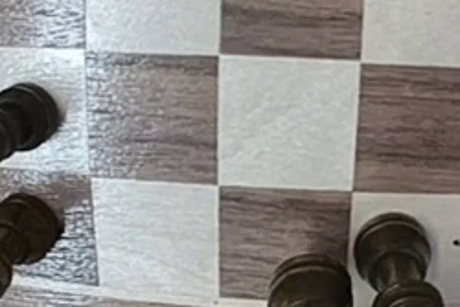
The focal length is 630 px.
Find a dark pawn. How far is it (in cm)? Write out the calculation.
Pixel: (391, 250)
Opposite edges: (374, 304), (434, 287)
Apparent size = sqrt((434 - 374)**2 + (304 - 287)**2) = 62 px
Physical size ~ 1.2 cm
Depth = focal length * physical size / apparent size = 630 * 1.2 / 62 = 12.2 cm
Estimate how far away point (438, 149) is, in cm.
13.9
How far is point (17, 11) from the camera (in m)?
0.133
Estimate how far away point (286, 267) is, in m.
0.134
